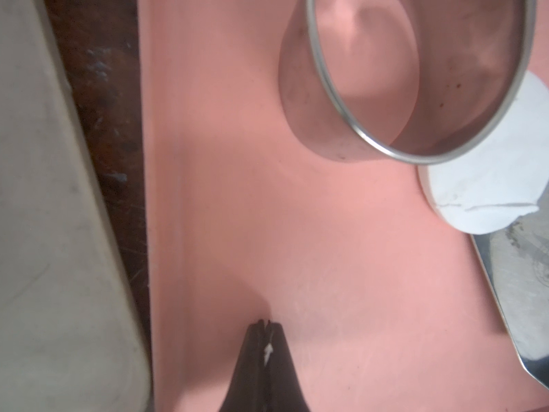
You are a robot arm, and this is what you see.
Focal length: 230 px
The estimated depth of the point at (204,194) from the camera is 3.3 inches.
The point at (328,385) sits 4.3 inches from the camera.
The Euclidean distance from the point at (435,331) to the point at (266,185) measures 4.5 inches.
